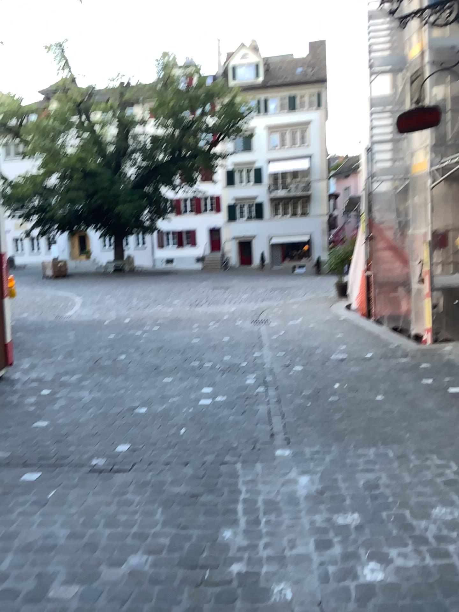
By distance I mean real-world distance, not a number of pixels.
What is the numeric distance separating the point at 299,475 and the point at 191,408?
140cm

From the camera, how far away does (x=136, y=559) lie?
2172 millimetres

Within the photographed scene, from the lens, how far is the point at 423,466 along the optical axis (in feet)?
9.71

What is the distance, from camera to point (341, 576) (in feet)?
6.64

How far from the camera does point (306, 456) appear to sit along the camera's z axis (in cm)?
319

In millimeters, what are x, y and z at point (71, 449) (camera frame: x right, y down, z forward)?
(-1063, 1019, 3445)

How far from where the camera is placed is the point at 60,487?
2.89m

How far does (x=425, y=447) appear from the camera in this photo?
3.26m

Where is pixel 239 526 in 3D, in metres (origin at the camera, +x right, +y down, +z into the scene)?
(0.05, 1.07, 2.40)

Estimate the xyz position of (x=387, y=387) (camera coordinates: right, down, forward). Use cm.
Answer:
(147, 81, 470)

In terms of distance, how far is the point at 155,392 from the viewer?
4.52 m

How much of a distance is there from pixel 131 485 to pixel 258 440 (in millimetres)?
982

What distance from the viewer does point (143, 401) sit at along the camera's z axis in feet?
14.1

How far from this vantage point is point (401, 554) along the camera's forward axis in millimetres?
2135

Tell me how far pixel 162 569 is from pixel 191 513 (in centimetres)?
43

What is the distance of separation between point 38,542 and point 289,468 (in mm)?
1421
